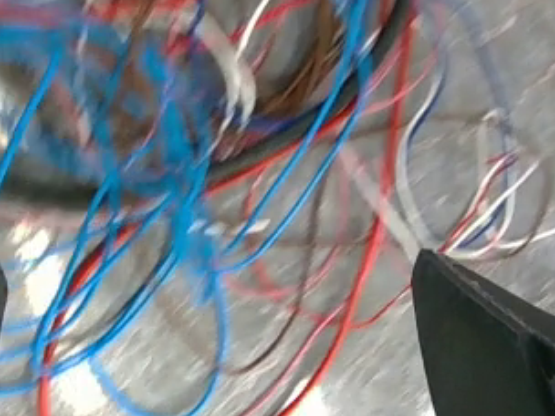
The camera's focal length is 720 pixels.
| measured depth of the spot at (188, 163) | 0.232 m |
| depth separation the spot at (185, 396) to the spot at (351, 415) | 0.056 m |
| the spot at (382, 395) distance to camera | 0.328 m |
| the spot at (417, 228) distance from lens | 0.323 m |
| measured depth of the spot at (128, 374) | 0.246 m |
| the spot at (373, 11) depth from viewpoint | 0.275 m |
